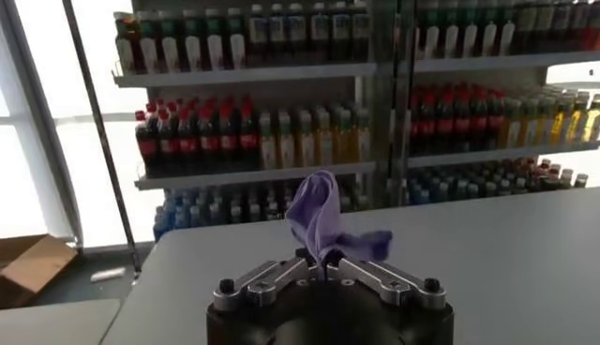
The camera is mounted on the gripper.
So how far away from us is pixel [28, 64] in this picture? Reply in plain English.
I'd say 1.52 metres.

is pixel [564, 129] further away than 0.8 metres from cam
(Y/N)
Y

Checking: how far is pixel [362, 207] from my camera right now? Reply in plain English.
I'd say 1.26 metres.

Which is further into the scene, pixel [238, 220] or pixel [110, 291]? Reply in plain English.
My answer is pixel [110, 291].

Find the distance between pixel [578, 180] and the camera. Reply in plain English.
Roughly 1.33 metres from the viewpoint.

